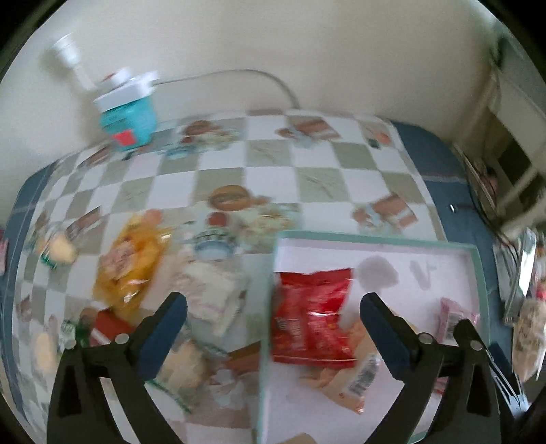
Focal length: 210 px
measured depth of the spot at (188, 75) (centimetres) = 25.5
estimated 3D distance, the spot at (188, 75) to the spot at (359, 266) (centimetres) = 38.3
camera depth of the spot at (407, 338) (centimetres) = 6.3
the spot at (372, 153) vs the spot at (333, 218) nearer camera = spot at (333, 218)
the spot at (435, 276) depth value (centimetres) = 20.2
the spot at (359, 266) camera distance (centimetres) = 20.7
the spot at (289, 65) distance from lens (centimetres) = 26.4
